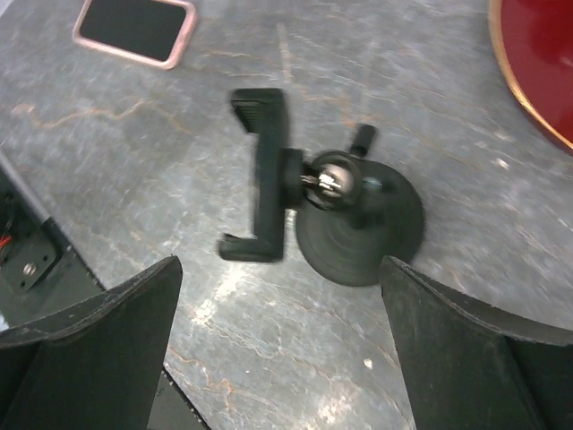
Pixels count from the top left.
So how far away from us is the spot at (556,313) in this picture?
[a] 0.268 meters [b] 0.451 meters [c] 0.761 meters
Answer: a
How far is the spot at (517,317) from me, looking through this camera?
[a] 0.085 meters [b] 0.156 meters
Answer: a
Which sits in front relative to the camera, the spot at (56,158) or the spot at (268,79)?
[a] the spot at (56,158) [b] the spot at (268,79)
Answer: b
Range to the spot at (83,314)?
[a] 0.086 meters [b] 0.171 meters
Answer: a
